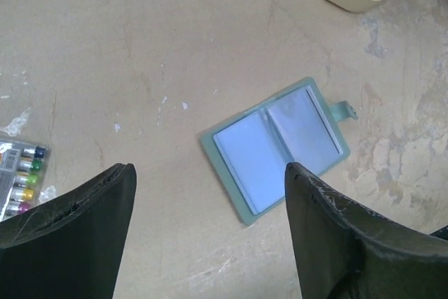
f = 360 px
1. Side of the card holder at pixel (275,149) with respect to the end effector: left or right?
Right
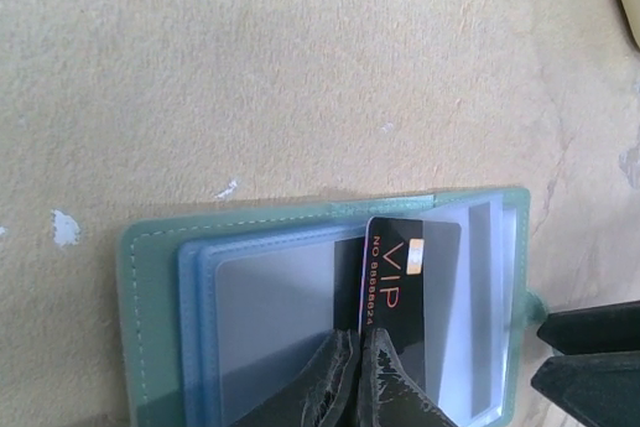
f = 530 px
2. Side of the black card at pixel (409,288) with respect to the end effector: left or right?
Right
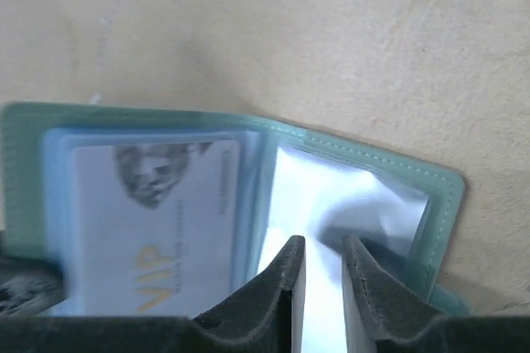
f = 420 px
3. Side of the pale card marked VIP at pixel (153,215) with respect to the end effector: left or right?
Left
